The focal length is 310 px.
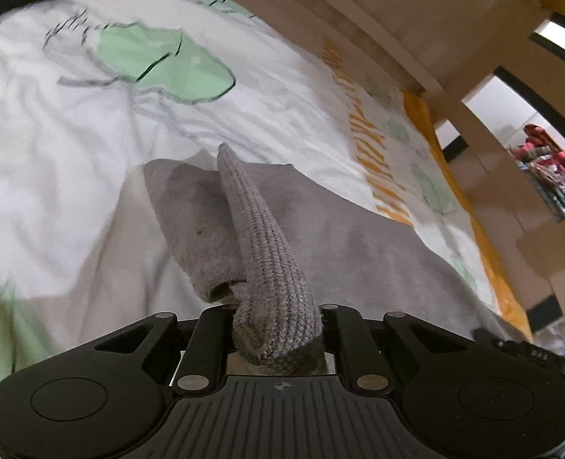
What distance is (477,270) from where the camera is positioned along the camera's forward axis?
0.622 m

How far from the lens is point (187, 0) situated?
1.701 feet

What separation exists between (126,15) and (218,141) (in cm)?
32.7

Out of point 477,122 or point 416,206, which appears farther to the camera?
point 477,122

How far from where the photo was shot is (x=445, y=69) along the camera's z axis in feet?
3.753

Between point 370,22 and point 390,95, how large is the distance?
1.051ft

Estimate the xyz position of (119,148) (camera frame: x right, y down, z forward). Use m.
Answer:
(-0.135, -0.067, 0.221)

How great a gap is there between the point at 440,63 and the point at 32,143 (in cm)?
150.6

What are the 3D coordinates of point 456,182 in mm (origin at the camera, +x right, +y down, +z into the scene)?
(609, -164, 933)

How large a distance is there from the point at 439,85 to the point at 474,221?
0.783 m

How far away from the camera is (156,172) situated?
0.214 metres

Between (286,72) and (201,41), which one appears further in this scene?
(286,72)

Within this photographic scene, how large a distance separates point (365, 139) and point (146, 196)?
1.693 feet

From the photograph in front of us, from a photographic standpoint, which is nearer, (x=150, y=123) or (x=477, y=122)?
(x=150, y=123)

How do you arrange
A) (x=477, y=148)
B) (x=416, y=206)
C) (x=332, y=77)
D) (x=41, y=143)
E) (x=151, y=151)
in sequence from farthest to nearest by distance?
1. (x=477, y=148)
2. (x=332, y=77)
3. (x=416, y=206)
4. (x=151, y=151)
5. (x=41, y=143)

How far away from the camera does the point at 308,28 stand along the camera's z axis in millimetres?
915

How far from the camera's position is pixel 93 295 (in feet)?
0.495

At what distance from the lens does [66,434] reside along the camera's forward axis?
37mm

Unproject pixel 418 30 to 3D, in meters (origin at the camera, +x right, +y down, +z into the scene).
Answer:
(0.588, -0.857, 1.010)

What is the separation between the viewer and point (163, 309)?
173mm

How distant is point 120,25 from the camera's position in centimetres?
34.0

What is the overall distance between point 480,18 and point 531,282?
116.0 cm

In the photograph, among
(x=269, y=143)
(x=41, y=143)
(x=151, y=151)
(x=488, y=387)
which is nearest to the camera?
(x=488, y=387)
